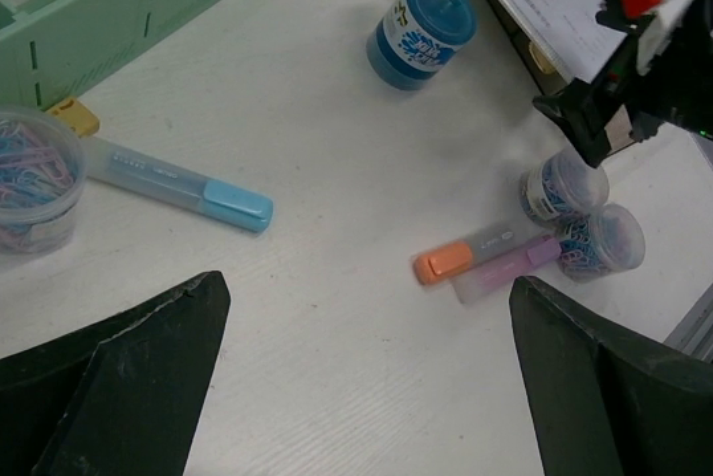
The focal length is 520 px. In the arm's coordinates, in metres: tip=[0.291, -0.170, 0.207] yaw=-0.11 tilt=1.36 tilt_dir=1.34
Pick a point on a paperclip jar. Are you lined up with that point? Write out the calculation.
Paperclip jar: pixel (28, 162)
Where the gripper would land if it went straight down: (217, 379)
Offset right in the image ≈ -0.114 m
Offset up in the image ≈ 0.087 m
Image right, in the arm's axes = (cos(yaw), sin(yaw)) = (cos(-0.11), sin(-0.11)) = (0.994, -0.110)
Image up, in the arm's axes = (-sin(yaw), cos(yaw)) = (0.110, 0.994)
Move = offset right * image right + offset up * image up = -0.114 * (0.994, -0.110) + 0.087 * (0.110, 0.994) = (-0.104, 0.099) m
Goal = tip + move = (0.291, -0.170) + (-0.104, 0.099) = (0.187, -0.071) m
Length of the move = sqrt((-0.104)^2 + 0.099^2) = 0.144 m
Lined up (within 0.02 m)? 0.144 >= 0.02, so no
